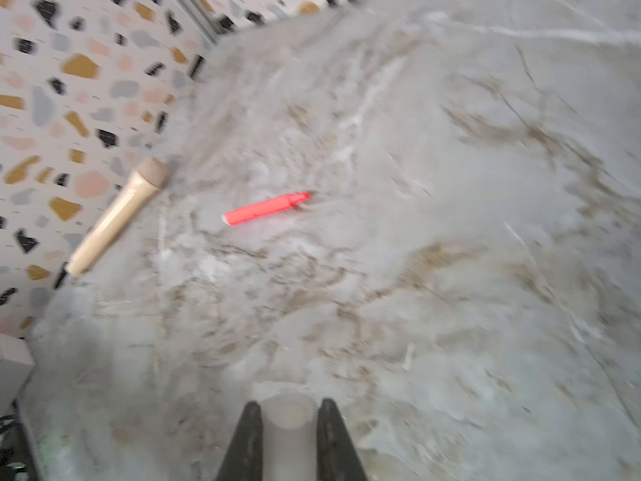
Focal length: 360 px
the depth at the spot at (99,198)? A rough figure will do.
Close to 693 mm.
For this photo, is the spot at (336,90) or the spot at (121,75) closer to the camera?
That's the spot at (336,90).
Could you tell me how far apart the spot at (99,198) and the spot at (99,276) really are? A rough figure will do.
About 208 mm, straight-line.
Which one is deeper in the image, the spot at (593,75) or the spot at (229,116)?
The more distant is the spot at (229,116).
